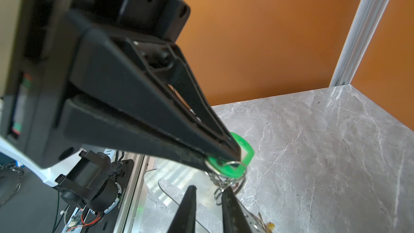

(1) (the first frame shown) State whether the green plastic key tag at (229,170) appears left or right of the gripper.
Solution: right
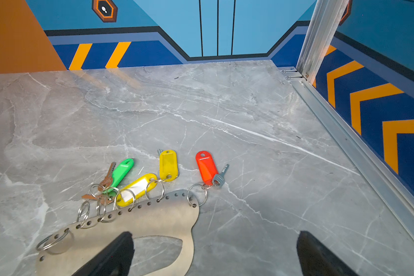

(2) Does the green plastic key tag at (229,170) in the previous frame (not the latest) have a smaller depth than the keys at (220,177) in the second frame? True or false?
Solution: true
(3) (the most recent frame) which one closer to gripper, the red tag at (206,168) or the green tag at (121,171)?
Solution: the red tag
